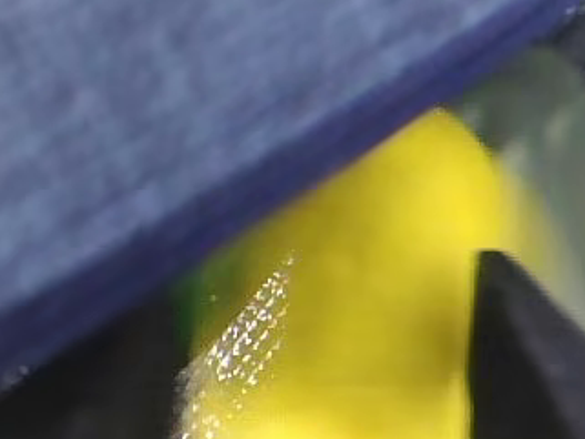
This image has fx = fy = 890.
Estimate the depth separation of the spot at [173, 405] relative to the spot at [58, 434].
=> 4.2 centimeters
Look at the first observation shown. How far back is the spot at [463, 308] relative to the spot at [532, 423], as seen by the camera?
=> 3.2 centimeters
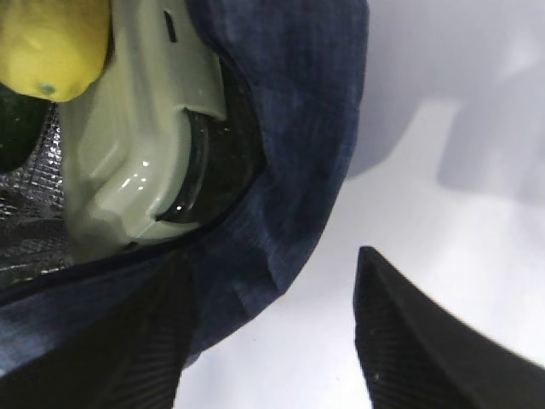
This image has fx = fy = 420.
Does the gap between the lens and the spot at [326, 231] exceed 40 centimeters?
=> nope
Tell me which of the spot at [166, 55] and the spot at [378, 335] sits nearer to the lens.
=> the spot at [378, 335]
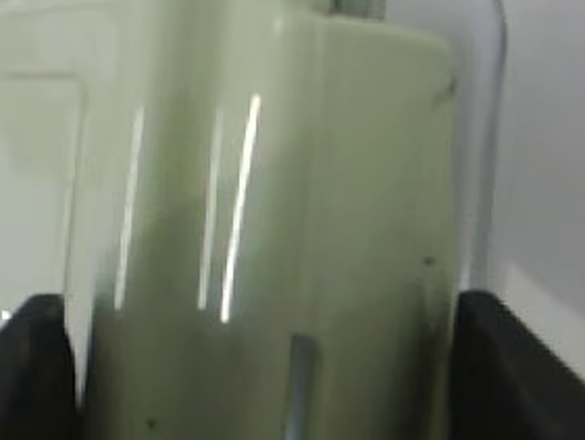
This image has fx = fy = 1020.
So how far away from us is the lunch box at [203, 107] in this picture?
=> 10.1 centimeters
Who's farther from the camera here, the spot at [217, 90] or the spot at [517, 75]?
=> the spot at [517, 75]
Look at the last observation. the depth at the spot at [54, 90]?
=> 12.5 centimeters
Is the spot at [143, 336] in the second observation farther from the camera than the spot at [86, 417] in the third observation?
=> nope
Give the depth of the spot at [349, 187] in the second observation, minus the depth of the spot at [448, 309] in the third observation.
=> 9.5 centimeters
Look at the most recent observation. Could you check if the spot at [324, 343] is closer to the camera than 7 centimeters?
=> nope
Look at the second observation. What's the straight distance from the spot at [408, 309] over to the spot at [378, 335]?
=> 1.4 centimeters
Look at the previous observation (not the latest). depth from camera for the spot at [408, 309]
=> 8.5 centimeters
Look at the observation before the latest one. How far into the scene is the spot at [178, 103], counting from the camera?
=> 15.2 centimeters
